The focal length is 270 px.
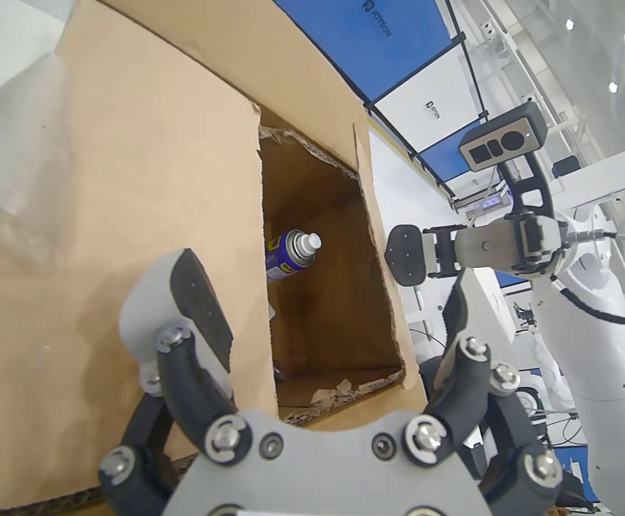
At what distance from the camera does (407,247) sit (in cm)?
24.8

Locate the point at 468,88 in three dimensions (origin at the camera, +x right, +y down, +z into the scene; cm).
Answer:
(176.9, -193.5, 285.1)

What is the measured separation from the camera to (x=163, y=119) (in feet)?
0.49

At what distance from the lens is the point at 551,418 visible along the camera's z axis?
50.67 inches

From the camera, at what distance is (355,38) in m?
2.22

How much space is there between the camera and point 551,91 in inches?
181.14

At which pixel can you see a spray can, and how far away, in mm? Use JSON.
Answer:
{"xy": [290, 253], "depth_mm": 284}

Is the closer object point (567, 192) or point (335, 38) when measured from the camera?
point (335, 38)

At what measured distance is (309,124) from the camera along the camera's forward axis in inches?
10.31

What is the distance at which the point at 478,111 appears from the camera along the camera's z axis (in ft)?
10.58

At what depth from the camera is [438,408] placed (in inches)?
2.60

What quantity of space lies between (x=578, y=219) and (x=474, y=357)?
0.31 meters

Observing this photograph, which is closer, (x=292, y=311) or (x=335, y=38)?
(x=292, y=311)

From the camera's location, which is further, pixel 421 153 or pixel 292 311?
pixel 421 153

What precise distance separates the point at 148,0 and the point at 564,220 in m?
0.39

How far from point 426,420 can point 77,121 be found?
17.4cm

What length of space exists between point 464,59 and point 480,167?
3265mm

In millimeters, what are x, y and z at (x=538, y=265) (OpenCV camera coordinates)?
(212, 7, 233)
